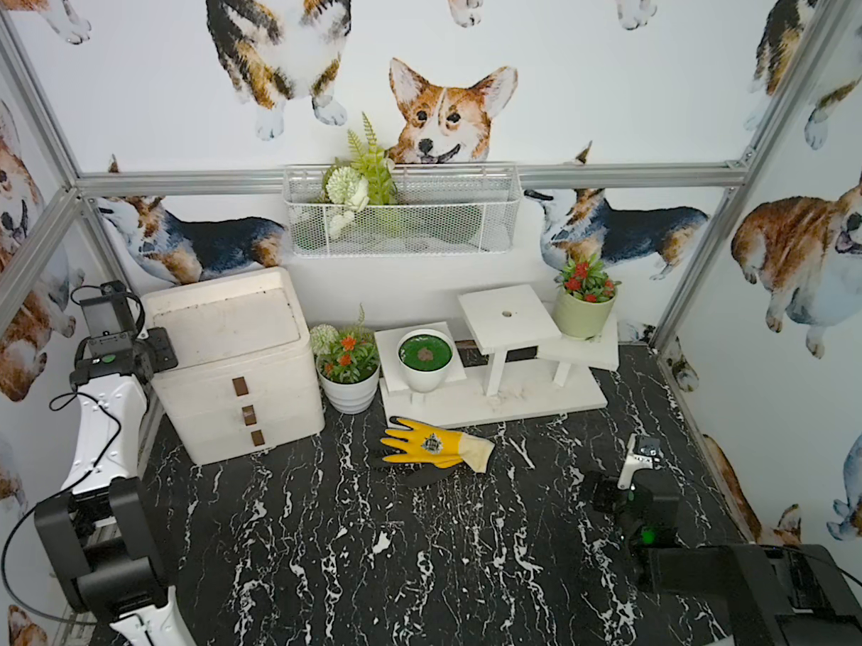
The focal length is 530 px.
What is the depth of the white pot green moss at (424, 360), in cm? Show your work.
Real size ≈ 11.6 cm
Endpoints: (424, 327), (424, 392)
Size in pixels = 392 - 327 = 65 px
Distance = focal length · real size / size in pixels = 530 · 11.6 / 65 = 94.6 cm
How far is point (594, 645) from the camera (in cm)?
83.2
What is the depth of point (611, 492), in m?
0.858
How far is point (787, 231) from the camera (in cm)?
89.5
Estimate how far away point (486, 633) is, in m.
0.840
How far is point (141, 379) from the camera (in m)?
0.664
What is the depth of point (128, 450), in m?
0.563
